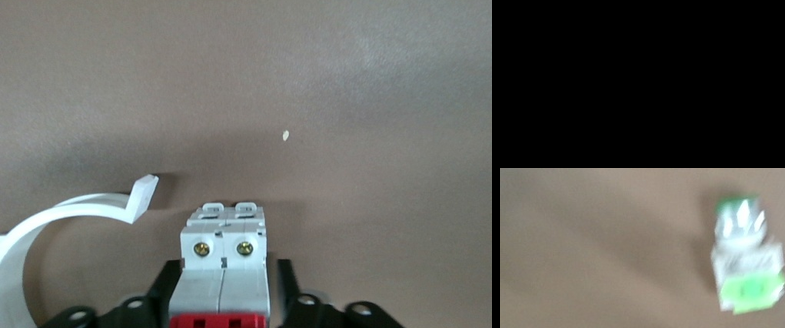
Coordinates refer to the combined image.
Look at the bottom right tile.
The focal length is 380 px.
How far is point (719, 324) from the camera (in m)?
0.252
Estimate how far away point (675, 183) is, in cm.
22.7
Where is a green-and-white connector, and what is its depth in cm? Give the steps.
Pixel: (747, 267)
Edge pixels: (736, 198), (757, 309)
Size in pixels = sqrt((757 - 736)^2 + (309 - 198)^2) = 113 px
Actual size ≈ 6.3 cm
Depth = focal length * actual size / size in pixels = 380 * 6.3 / 113 = 21.2 cm
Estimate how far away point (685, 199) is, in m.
0.230
